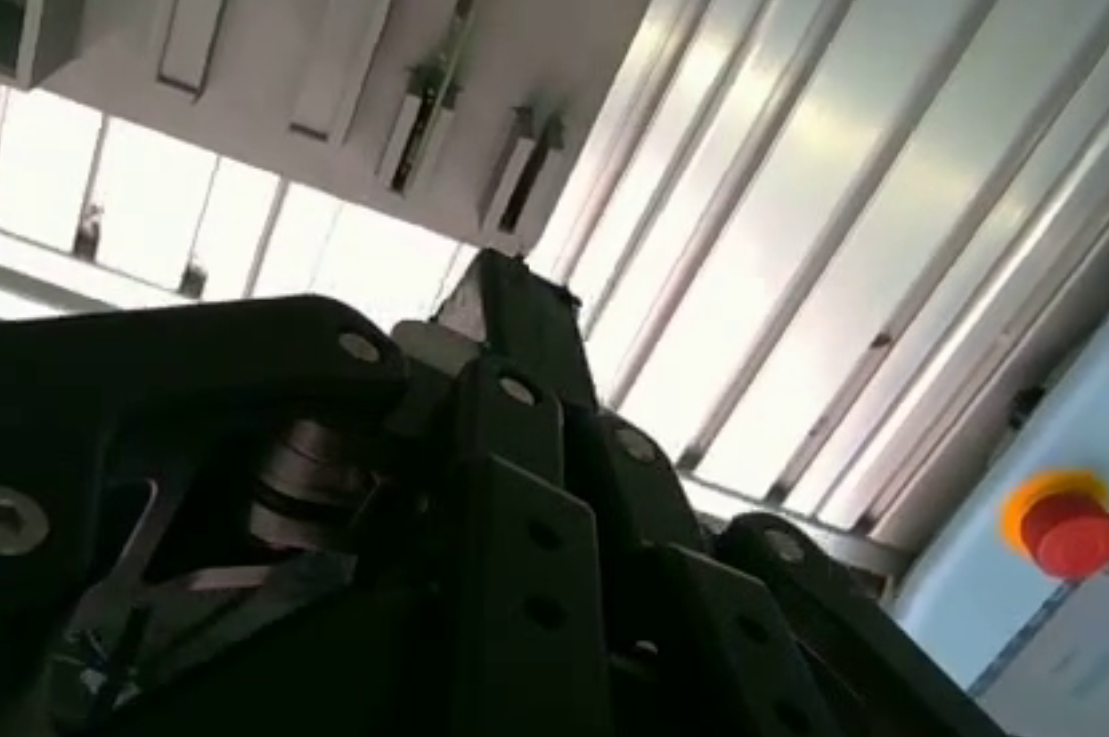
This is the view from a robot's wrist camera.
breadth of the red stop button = 3.1 centimetres
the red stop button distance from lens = 34.6 centimetres
